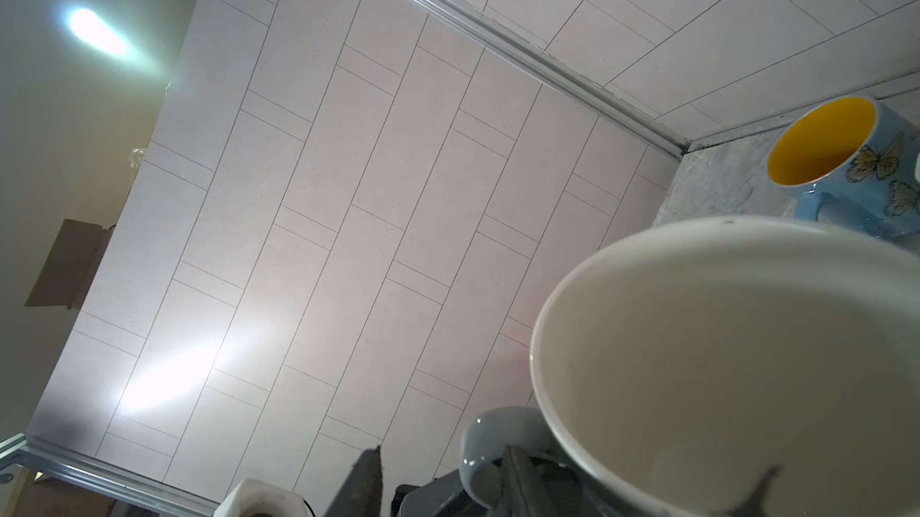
(1) Splitting the image down the middle and listing items per half, on which half's list, right or left, does the blue butterfly mug at 855,184 appear?
(a) right (b) left
Solution: (a) right
(2) Which direction, right or left from the camera's perspective, does the handle at 505,426 travel if someone pushes it directly away from the blue butterfly mug at 855,184?
(a) left (b) right
Solution: (a) left
